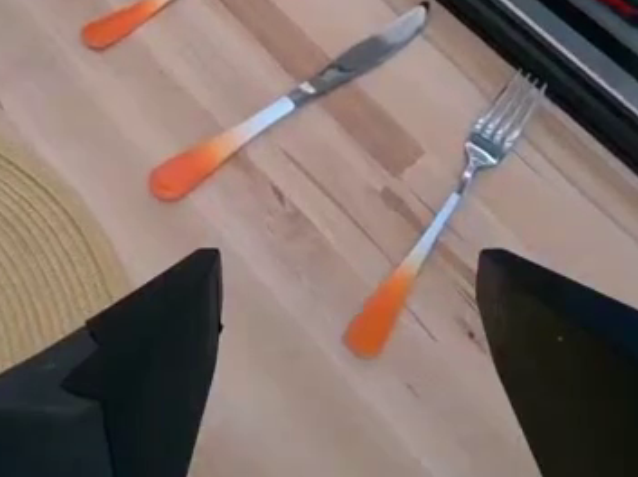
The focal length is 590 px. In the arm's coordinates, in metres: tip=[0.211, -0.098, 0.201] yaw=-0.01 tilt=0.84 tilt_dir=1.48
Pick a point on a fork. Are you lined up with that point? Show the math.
Fork: at (407, 271)
Going straight down, the gripper lands at: (284, 409)
Offset right in the picture: about 0.068 m
Offset up in the picture: about 0.074 m
Picture right, in the arm's axes = (cos(yaw), sin(yaw)) = (cos(-0.01), sin(-0.01)) = (1.000, -0.010)
Picture up, in the arm's axes = (-sin(yaw), cos(yaw)) = (0.010, 1.000)
Move = offset right * picture right + offset up * picture up = 0.068 * (1.000, -0.010) + 0.074 * (0.010, 1.000) = (0.069, 0.073) m
New position = tip + move = (0.211, -0.098) + (0.069, 0.073) = (0.280, -0.025) m
Length of the move = sqrt(0.069^2 + 0.073^2) = 0.100 m
Lined up (within 0.02 m)? 0.100 >= 0.02, so no
